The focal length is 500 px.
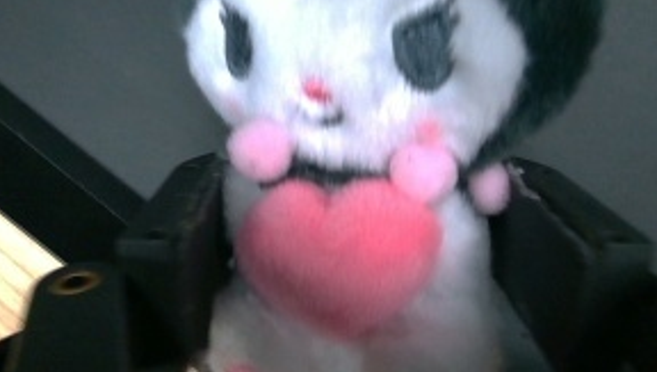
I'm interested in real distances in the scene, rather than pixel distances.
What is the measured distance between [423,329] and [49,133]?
0.11 m

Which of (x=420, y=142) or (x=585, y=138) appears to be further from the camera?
(x=585, y=138)

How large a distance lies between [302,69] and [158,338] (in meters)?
0.04

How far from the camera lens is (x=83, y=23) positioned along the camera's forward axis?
12.1 cm

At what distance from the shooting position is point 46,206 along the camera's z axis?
0.11 metres

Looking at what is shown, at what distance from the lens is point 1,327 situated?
0.434ft

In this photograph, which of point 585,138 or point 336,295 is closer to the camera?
point 336,295

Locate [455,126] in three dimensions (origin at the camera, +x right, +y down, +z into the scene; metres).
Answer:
(0.017, -0.008, 0.066)

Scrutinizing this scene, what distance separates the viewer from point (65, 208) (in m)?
0.12

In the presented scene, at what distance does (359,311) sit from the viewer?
2.74 inches

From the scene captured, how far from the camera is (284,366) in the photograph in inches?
3.03

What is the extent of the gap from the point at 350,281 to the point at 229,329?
0.073ft

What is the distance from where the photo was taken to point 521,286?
0.08m

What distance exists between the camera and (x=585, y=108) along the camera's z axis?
0.396ft

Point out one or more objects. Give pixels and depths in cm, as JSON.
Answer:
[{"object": "plush toy", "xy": [350, 220], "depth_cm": 6.9}]

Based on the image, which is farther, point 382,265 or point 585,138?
point 585,138

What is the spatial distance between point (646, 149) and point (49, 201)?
144mm

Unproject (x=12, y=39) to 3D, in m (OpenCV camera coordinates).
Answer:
(-0.080, -0.037, 0.122)
